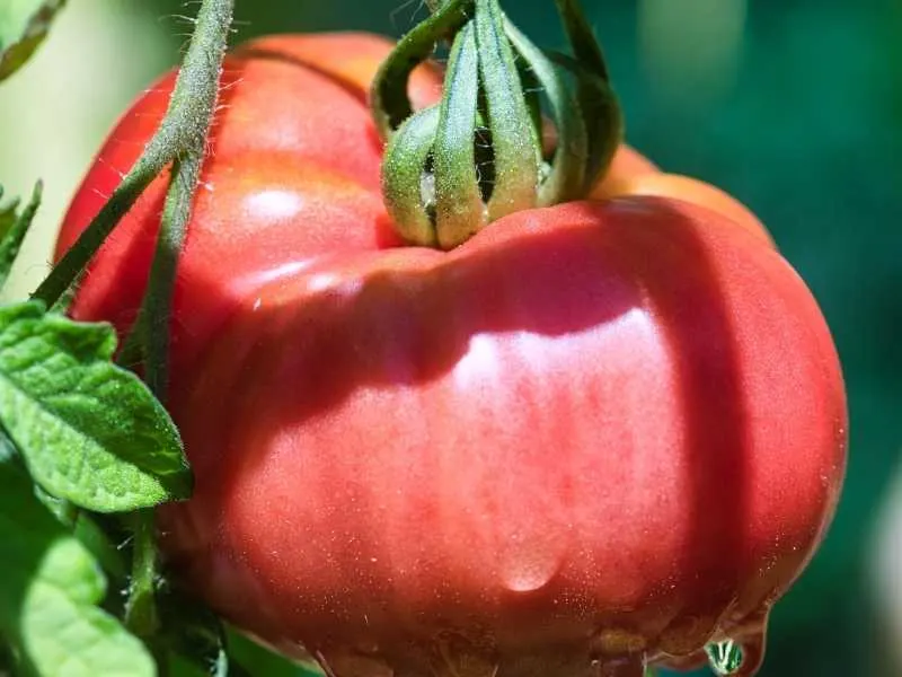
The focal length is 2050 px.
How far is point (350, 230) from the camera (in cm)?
29.2
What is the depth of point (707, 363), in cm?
26.5
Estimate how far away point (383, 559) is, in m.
0.262
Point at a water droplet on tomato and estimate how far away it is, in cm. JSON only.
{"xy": [529, 563], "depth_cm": 25.9}
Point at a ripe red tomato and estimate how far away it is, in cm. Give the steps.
Pixel: (249, 179)
Opposite edges: (77, 318), (425, 68)
Size in the image = √((425 − 77)² + (318 − 68)²) = 428 px
True size ≈ 6.2 cm
Depth = focal length × true size / size in the image = 2050 × 6.2 / 428 = 29.7 cm
